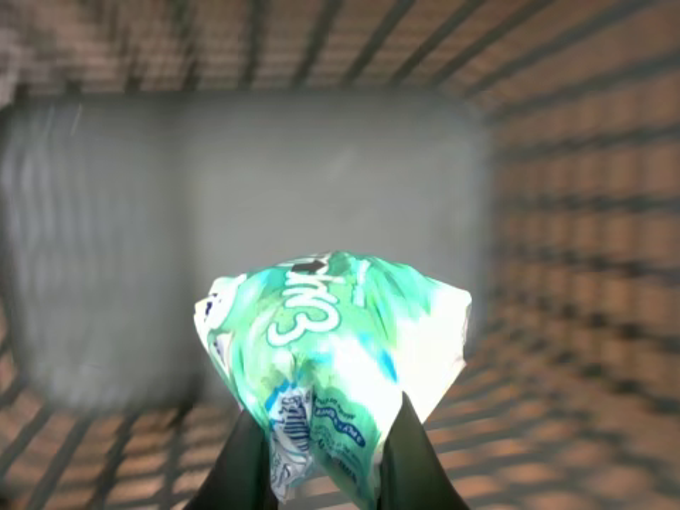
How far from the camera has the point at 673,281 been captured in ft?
0.750

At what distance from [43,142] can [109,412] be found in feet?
0.644

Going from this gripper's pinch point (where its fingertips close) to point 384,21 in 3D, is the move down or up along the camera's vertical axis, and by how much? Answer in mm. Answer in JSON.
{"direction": "up", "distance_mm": 154}

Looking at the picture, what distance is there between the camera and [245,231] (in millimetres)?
345

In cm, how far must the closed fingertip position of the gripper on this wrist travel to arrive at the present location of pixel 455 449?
21.6

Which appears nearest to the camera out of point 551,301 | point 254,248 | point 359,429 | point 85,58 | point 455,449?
point 359,429

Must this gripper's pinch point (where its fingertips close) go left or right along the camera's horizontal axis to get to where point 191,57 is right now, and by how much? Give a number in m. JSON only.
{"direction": "left", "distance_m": 0.082}

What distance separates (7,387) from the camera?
0.977 ft

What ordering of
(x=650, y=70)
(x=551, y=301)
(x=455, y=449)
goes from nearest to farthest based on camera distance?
(x=650, y=70) < (x=455, y=449) < (x=551, y=301)

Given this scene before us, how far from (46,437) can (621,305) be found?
36.6 centimetres

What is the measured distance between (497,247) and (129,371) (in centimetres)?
29.7

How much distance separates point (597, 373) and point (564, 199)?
108mm

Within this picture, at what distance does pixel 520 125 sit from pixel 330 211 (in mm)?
148

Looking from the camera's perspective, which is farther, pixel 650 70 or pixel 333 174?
pixel 333 174

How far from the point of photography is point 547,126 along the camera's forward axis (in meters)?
0.294

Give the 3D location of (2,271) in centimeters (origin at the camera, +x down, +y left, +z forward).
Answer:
(1.1, 22.9, 30.3)

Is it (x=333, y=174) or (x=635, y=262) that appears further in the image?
(x=333, y=174)

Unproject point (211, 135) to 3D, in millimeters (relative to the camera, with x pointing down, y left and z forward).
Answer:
(-86, 93, 329)

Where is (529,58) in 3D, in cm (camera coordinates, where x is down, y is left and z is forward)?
(-11.7, -11.3, 27.6)

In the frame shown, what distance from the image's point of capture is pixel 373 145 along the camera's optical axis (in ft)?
1.173

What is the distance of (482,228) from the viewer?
0.382 m

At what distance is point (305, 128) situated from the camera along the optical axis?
1.128ft

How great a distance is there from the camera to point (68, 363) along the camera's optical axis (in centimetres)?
32.6

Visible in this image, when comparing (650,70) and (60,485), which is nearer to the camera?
(650,70)

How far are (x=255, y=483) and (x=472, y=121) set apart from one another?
0.352 meters

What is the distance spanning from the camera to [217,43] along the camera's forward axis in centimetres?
24.6

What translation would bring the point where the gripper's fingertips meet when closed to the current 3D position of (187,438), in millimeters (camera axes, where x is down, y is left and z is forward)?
(88, 98, 205)
